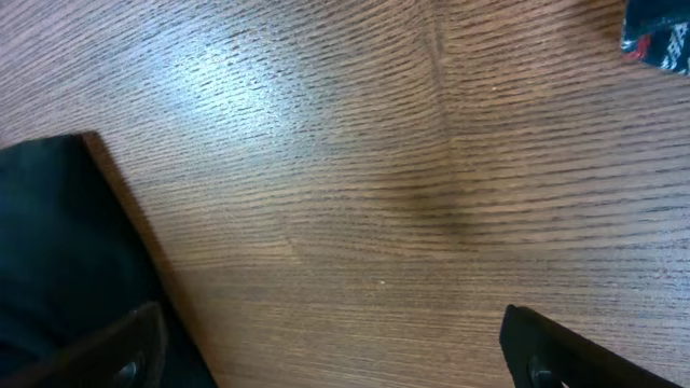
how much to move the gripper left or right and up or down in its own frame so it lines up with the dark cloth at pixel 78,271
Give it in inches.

6.1 to the left, 2.1 down

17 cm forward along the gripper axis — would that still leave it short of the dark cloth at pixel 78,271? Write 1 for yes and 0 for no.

0

